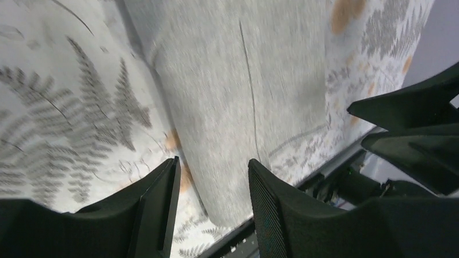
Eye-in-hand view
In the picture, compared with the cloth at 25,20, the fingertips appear lower.
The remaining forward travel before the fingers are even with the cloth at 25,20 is 2.5 centimeters.
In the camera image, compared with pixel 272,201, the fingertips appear higher.
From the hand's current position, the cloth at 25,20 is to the left.
